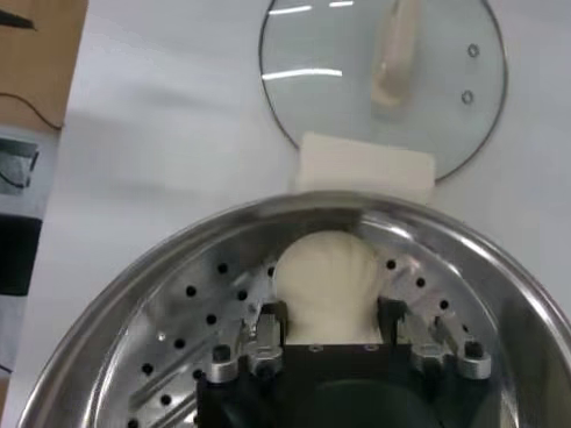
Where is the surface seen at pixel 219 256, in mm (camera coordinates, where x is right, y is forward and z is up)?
(-44, 265, -29)

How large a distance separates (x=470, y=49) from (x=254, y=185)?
289 mm

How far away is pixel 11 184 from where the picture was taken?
922mm

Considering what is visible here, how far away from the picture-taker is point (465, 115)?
0.41m

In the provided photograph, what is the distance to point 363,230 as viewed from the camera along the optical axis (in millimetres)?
246

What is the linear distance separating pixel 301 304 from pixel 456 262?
104 mm

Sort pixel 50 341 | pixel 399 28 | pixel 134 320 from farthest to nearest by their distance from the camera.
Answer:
pixel 50 341
pixel 399 28
pixel 134 320

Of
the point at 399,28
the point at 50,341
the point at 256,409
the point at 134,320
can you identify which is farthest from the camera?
the point at 50,341

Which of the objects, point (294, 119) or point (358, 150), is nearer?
point (358, 150)

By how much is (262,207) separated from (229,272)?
0.06 metres

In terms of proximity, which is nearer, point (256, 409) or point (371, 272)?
point (256, 409)

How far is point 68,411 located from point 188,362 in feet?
0.24

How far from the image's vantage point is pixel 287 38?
0.42 m

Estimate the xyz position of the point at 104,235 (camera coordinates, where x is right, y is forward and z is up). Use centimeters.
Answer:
(-18.1, 39.8, -2.2)

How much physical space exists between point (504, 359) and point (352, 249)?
12.9 centimetres

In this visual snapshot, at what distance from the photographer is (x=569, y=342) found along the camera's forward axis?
0.19 meters

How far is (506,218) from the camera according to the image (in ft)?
1.34

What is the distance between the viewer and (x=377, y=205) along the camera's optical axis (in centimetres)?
23.4

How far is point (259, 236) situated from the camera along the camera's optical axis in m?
0.26

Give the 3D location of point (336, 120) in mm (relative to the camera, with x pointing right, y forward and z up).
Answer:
(56, 411, 100)

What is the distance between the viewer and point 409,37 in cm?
35.7

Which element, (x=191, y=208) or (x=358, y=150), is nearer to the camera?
(x=358, y=150)

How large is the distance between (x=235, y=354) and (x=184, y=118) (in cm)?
31.3
